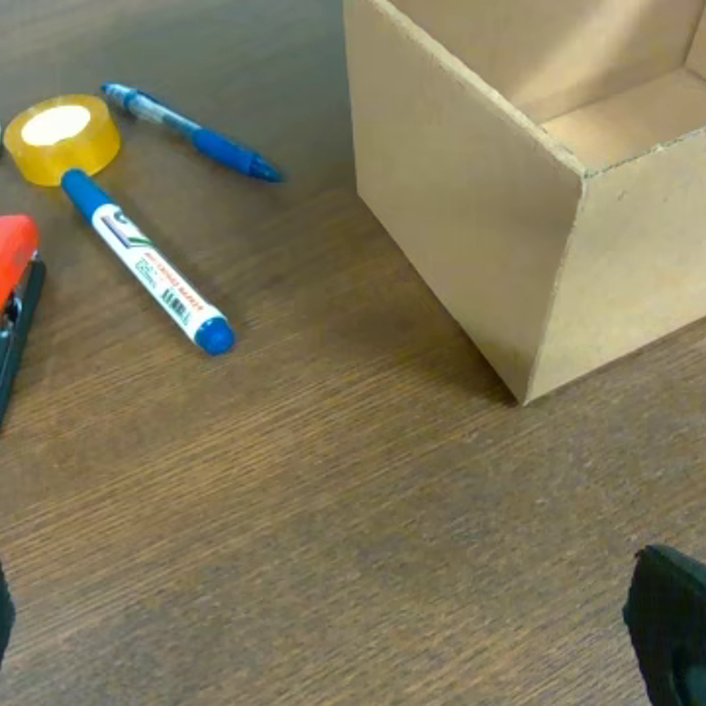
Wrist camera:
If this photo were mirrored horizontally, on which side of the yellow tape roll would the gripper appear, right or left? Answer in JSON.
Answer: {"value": "left"}
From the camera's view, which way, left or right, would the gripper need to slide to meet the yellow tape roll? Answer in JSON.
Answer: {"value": "left"}
